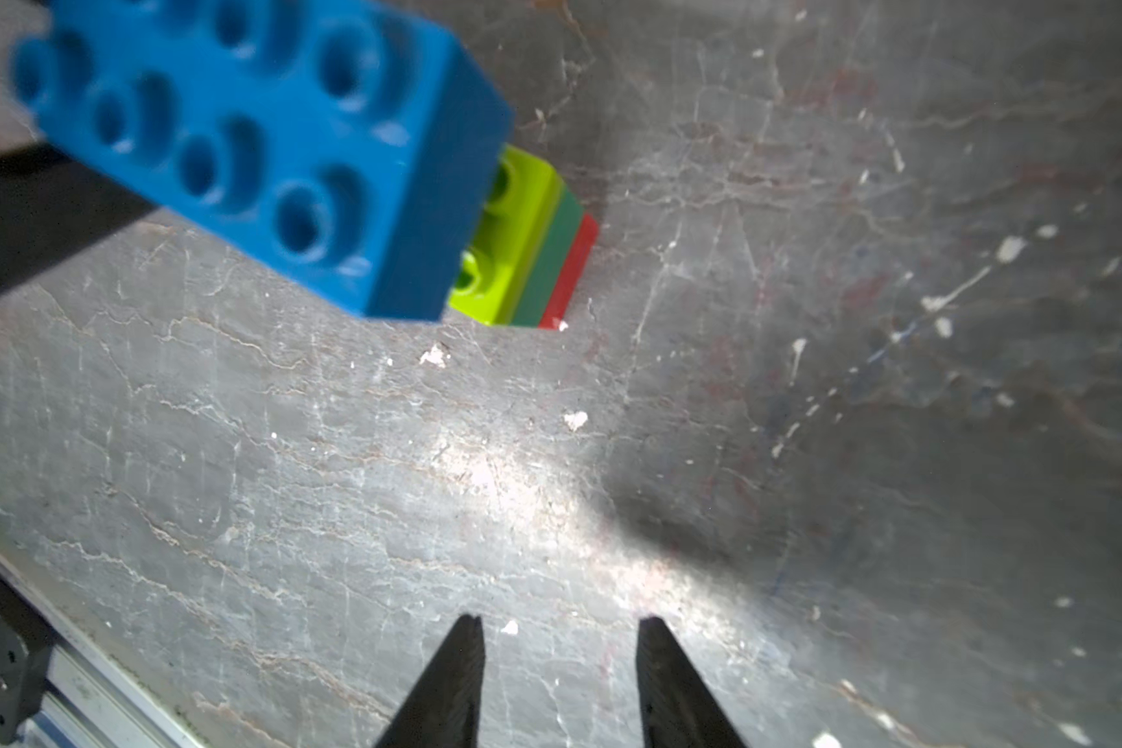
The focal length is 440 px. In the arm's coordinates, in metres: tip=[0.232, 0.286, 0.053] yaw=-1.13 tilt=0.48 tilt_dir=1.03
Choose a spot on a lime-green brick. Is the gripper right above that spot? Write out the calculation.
Lime-green brick: at (525, 198)
Going straight down, the gripper lands at: (607, 550)
Offset right in the image ≈ -0.008 m
Offset up in the image ≈ 0.086 m
Image right, in the arm's axes = (cos(yaw), sin(yaw)) = (cos(-1.13), sin(-1.13)) = (0.427, -0.904)
Image up, in the arm's axes = (-sin(yaw), cos(yaw)) = (0.904, 0.427)
Move = offset right × image right + offset up × image up = -0.008 × (0.427, -0.904) + 0.086 × (0.904, 0.427) = (0.074, 0.044) m
Goal = tip + move = (0.232, 0.286) + (0.074, 0.044) = (0.306, 0.330) m
Distance to move = √(0.074² + 0.044²) = 0.086 m
Lined up (within 0.02 m)? 0.086 ≥ 0.02, so no
